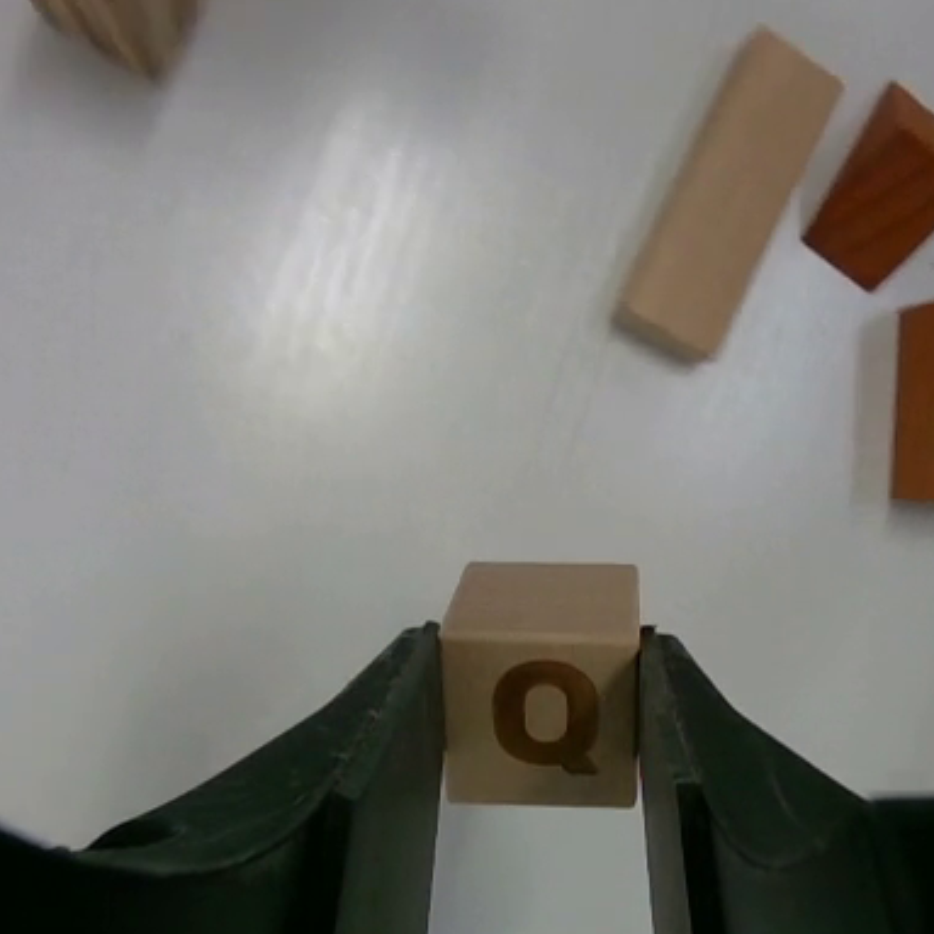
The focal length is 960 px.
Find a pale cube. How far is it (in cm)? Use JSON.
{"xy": [543, 713], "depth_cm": 13.9}
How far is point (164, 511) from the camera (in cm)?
23.9
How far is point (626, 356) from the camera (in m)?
0.270
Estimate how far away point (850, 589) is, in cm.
29.7
